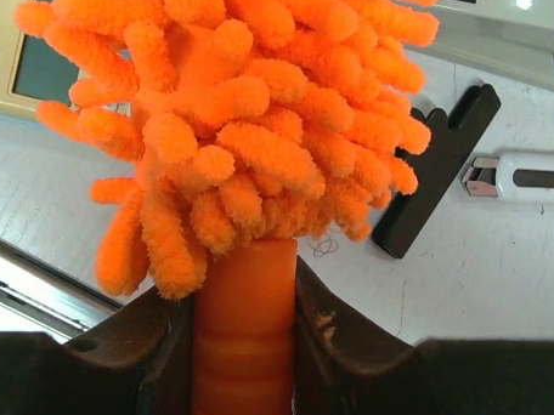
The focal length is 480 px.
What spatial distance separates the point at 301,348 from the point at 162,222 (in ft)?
0.122

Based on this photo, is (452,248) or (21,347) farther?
(452,248)

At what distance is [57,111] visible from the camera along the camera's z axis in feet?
0.338

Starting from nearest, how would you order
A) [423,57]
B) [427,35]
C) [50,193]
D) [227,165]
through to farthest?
1. [227,165]
2. [427,35]
3. [50,193]
4. [423,57]

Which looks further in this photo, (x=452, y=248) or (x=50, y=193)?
(x=452, y=248)

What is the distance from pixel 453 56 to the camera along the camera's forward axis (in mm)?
250

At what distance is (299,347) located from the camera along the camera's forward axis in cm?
9.8

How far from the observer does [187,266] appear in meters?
0.087

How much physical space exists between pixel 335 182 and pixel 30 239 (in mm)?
157

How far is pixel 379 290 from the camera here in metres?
0.253

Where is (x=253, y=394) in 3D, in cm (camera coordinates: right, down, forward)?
(-0.5, 4.0, 10.1)

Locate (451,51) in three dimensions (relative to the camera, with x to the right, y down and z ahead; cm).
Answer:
(8.8, -7.9, 24.7)

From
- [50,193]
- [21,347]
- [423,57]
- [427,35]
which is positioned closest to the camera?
[21,347]

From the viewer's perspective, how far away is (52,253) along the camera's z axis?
0.676 feet

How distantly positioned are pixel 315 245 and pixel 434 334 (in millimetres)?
86

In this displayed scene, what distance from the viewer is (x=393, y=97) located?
109 mm

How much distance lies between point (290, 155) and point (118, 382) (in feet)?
0.160

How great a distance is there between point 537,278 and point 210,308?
24.3 centimetres

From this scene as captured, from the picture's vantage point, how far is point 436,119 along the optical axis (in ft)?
0.763

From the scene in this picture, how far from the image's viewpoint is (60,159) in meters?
0.204

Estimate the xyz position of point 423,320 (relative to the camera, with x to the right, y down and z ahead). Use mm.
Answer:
(78, 61, 262)

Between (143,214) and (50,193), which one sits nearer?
(143,214)

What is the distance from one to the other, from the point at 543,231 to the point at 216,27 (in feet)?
0.843
